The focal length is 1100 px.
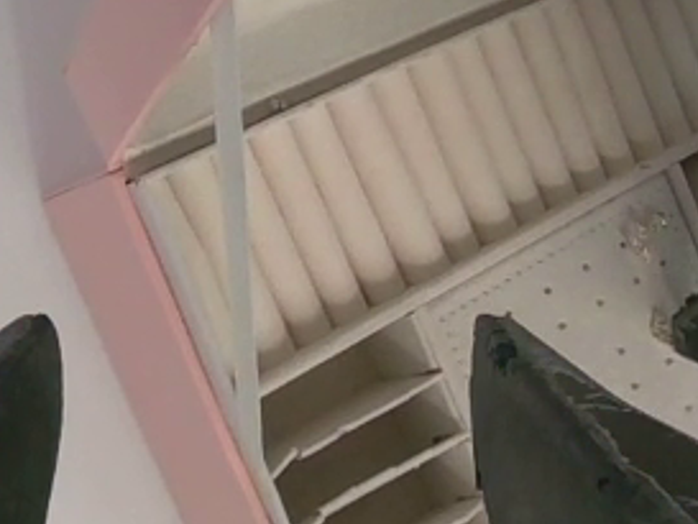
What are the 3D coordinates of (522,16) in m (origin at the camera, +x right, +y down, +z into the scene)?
(0.052, -0.075, 0.337)

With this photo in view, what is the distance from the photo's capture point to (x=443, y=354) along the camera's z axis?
1.030ft

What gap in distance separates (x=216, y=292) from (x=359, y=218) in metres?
0.050

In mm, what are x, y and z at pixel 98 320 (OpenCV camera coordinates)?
(-79, 18, 339)

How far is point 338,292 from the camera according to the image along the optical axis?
1.016ft

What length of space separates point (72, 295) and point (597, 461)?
0.270 meters

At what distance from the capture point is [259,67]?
0.286 meters

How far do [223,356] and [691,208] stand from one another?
16.6 cm

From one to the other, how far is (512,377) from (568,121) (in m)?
0.239

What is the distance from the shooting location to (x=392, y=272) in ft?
1.045

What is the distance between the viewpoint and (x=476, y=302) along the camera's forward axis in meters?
0.324

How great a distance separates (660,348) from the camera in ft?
1.165

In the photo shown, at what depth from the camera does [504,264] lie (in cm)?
32.9

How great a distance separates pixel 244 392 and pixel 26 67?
13.1 cm

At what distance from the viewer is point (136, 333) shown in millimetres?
312

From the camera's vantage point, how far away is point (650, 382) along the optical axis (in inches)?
13.88

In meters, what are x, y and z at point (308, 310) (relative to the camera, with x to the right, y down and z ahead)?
(-0.012, 0.013, 0.305)
